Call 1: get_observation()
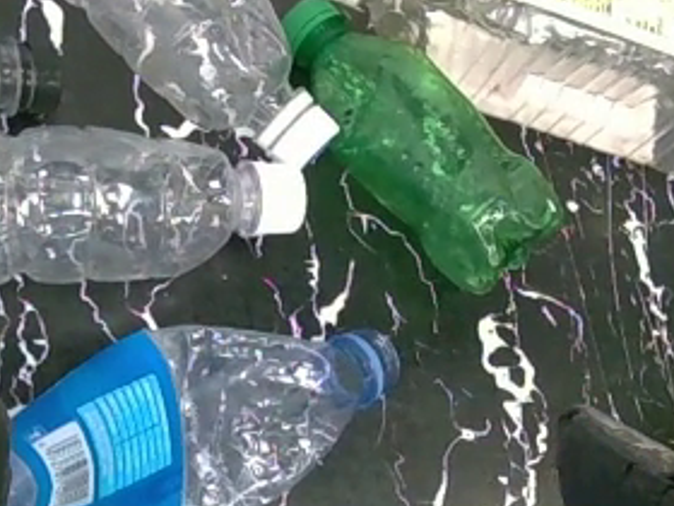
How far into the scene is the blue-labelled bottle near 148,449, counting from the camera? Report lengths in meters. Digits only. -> 0.318
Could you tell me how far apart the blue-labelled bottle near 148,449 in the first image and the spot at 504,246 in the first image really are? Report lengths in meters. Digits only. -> 0.177
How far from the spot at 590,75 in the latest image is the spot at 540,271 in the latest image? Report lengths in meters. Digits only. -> 0.096
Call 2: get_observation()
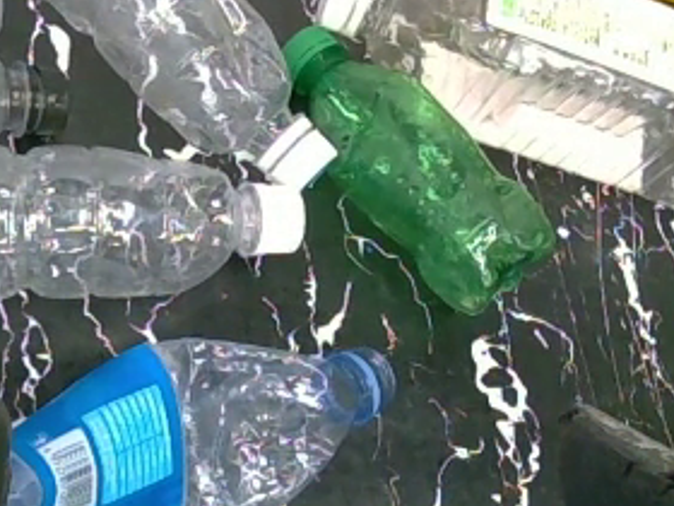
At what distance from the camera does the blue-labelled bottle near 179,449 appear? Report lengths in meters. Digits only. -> 0.335
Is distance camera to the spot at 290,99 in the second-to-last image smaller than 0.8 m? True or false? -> true
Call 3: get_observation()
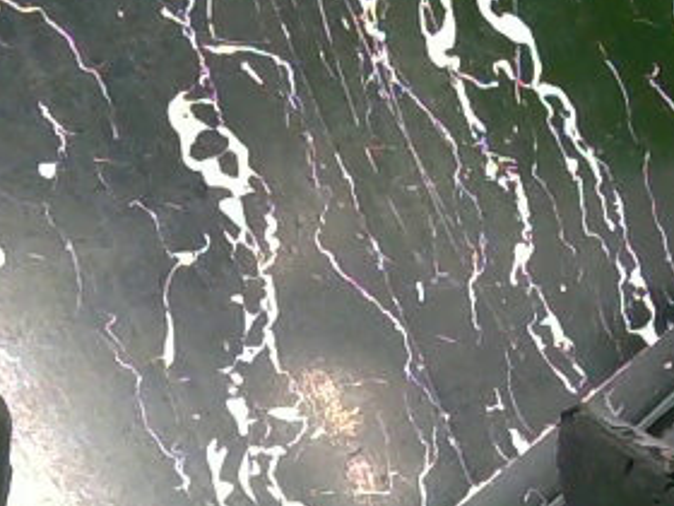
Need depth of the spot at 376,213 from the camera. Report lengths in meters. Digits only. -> 0.390
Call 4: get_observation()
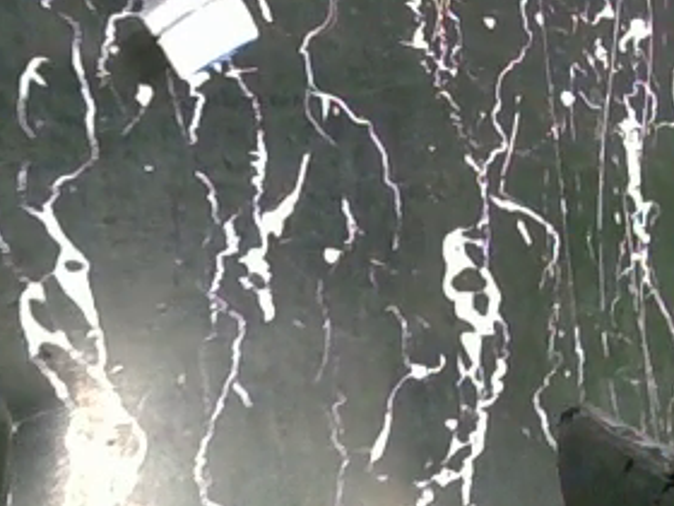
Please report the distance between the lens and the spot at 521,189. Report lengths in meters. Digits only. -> 0.400
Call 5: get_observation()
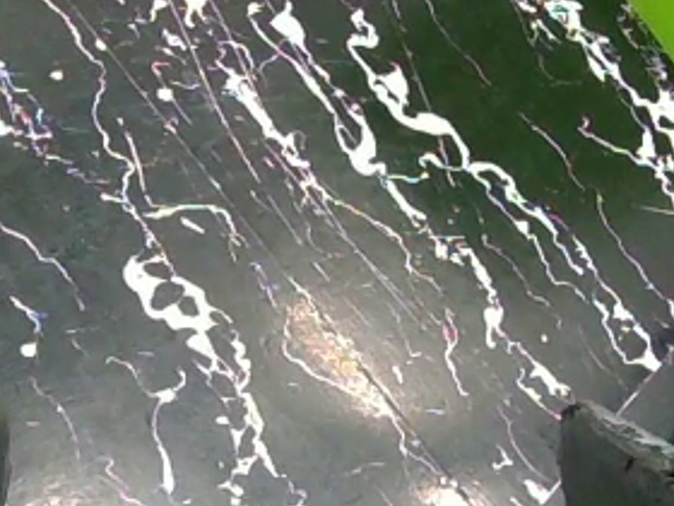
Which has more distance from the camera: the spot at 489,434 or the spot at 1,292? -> spot at 489,434
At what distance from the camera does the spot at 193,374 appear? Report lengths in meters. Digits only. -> 0.388
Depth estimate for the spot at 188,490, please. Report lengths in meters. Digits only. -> 0.369
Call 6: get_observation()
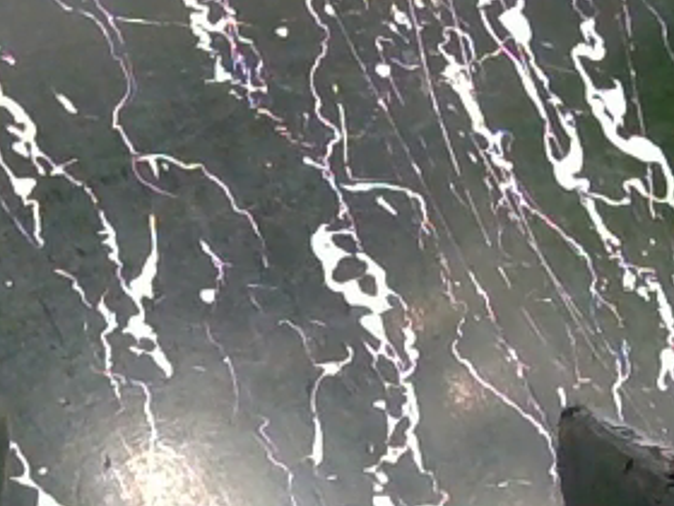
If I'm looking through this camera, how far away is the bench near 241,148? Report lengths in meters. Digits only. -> 0.395
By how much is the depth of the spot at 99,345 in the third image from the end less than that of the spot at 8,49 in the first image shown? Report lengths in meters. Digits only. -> 0.072
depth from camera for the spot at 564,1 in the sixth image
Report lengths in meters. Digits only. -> 0.482
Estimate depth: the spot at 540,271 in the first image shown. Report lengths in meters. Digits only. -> 0.471
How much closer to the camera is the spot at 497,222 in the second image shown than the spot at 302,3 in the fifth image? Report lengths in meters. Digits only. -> 0.072
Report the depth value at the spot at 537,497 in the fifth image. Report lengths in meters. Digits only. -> 0.436
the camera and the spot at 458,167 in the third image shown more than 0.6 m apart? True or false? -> false
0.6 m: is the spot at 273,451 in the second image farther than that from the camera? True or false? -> false
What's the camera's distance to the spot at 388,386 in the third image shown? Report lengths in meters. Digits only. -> 0.385
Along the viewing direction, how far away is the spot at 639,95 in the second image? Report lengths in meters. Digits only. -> 0.449
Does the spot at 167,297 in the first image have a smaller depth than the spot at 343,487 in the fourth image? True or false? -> false
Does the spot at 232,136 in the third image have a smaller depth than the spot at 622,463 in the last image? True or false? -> false
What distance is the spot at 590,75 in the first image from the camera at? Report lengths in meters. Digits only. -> 0.447
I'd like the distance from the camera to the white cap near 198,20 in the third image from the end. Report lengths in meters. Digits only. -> 0.296
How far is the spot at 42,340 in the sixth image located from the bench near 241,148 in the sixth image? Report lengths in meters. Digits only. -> 0.116
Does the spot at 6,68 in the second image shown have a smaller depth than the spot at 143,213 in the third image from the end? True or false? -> false
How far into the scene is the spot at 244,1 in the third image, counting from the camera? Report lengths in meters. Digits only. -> 0.364
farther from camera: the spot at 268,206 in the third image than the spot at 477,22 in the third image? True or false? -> false
